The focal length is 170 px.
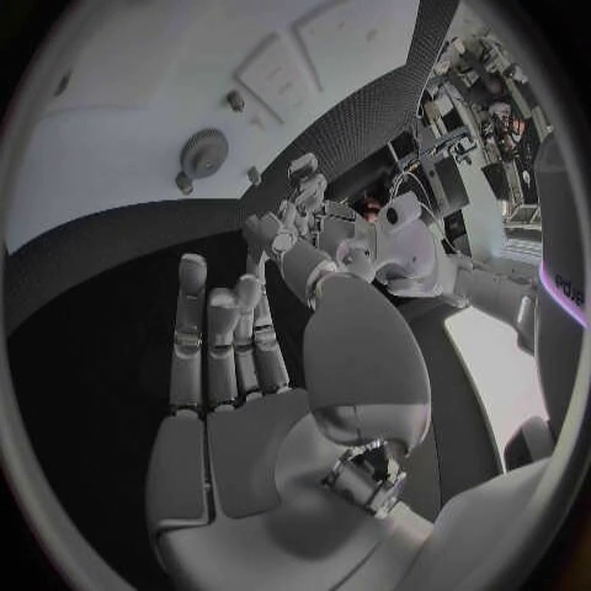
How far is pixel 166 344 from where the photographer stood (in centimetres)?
47.3

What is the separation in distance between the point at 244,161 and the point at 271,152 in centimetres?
5.1

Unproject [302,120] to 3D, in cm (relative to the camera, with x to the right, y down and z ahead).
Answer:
(1.8, -22.0, 20.4)

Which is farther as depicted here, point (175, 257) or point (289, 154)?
point (175, 257)

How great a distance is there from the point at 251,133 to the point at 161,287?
563 mm

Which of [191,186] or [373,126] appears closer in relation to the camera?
[191,186]

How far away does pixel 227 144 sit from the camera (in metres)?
0.16

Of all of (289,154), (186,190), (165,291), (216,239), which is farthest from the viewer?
(216,239)

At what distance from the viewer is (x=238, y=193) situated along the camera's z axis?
0.30 metres

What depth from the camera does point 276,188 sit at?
398 millimetres

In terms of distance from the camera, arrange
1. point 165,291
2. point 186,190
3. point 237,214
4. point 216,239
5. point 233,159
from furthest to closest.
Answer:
1. point 216,239
2. point 165,291
3. point 237,214
4. point 233,159
5. point 186,190

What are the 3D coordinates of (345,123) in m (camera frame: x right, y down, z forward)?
(0.114, -0.288, 0.266)

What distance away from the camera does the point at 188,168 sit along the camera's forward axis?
14.9 cm

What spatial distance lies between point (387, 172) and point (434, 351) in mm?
1524

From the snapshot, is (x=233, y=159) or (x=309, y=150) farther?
(x=309, y=150)

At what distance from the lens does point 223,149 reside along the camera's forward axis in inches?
6.28

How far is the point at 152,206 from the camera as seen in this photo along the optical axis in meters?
0.17

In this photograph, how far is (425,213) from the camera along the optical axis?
902 millimetres

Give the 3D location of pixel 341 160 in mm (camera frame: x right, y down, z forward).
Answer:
(160, -340, 444)

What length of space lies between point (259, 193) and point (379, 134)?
0.40m

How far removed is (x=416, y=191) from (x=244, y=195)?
3.985 ft

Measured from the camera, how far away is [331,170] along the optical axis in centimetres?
48.7

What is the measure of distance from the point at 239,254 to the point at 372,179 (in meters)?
1.08
